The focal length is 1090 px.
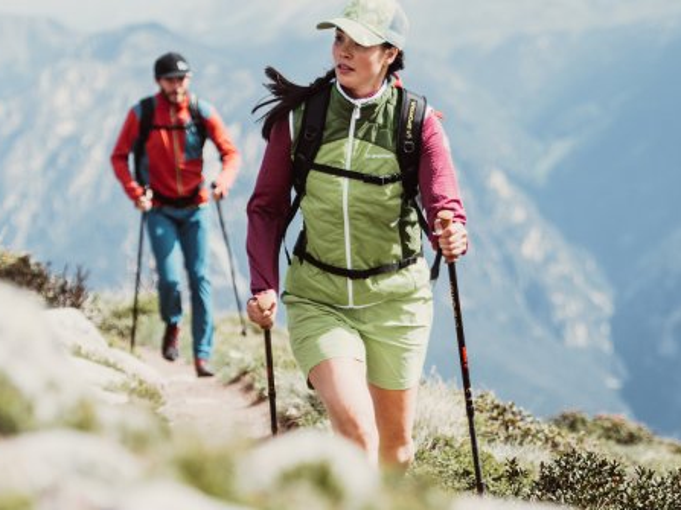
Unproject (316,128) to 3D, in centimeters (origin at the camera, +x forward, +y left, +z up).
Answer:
(509, 11, 59)

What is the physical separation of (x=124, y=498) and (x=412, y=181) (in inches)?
141

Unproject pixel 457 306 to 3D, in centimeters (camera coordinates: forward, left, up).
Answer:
(562, -61, -27)

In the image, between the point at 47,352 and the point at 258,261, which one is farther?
the point at 258,261

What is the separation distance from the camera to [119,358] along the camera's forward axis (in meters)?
11.6

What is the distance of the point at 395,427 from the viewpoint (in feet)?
17.6

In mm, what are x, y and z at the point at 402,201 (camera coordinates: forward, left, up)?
(5203, -299, 255)

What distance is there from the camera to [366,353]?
5.29m

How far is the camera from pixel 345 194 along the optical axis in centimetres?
502

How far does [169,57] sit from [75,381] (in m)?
8.84

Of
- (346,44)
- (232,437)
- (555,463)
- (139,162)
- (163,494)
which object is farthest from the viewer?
(139,162)

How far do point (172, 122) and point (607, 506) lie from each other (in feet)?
19.1

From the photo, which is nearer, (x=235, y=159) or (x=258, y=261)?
(x=258, y=261)

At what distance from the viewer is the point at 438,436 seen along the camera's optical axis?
871 centimetres

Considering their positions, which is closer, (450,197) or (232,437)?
(232,437)

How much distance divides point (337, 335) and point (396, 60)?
1429 mm

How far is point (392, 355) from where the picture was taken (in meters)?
5.24

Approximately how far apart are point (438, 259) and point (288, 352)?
9.22 meters

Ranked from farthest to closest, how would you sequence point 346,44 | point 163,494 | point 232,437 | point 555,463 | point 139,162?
point 139,162 > point 555,463 > point 346,44 > point 232,437 > point 163,494

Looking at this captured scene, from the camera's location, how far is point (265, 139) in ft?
17.2

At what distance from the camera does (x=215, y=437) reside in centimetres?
214

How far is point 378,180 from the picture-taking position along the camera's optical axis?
5.05 metres

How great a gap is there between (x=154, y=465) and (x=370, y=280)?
3.29 meters
